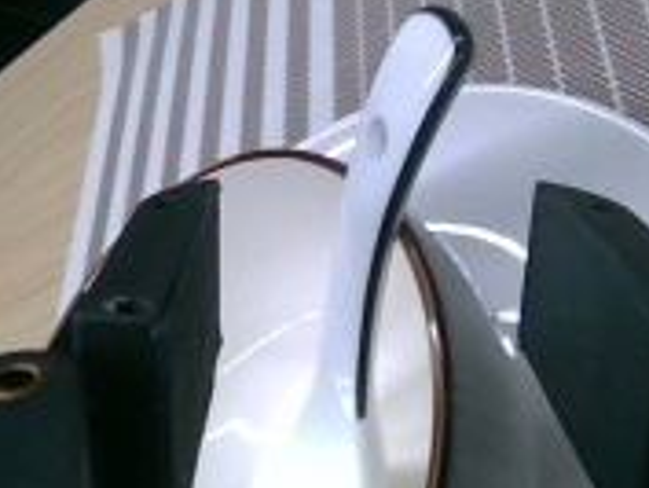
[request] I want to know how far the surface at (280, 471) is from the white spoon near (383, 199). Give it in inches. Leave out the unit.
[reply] 3
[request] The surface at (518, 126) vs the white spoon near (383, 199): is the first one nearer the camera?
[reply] no
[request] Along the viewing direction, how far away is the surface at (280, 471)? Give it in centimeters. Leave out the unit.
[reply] 17
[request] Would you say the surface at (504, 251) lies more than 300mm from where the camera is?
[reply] no
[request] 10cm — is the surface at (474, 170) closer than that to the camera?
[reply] no
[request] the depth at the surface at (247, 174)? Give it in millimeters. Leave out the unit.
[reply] 165
